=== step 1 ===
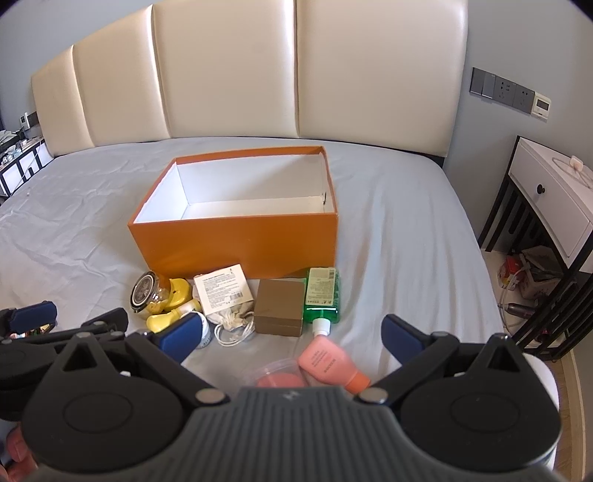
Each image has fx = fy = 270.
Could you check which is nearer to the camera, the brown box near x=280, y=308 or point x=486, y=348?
point x=486, y=348

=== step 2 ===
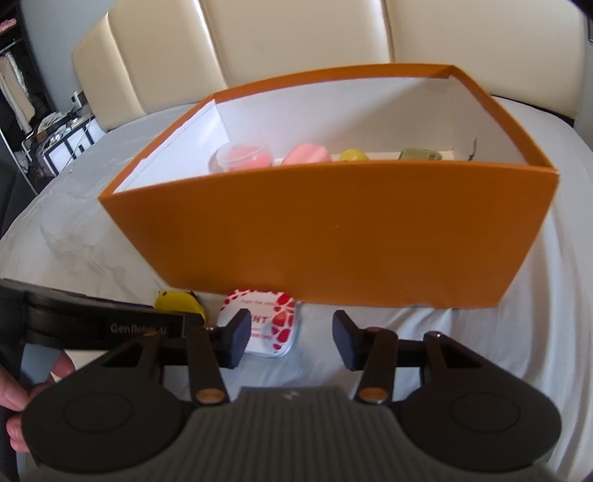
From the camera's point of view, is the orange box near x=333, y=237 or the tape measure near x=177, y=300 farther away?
the tape measure

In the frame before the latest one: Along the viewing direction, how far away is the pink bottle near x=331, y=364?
283 millimetres

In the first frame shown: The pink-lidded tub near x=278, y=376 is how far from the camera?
297 millimetres

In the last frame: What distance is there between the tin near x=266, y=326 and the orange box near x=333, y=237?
78 millimetres

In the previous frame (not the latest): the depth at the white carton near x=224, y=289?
357 millimetres

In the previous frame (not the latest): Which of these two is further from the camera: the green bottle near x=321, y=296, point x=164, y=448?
the green bottle near x=321, y=296

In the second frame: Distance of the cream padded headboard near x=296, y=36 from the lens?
490 millimetres

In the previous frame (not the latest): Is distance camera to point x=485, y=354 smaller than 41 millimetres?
nope

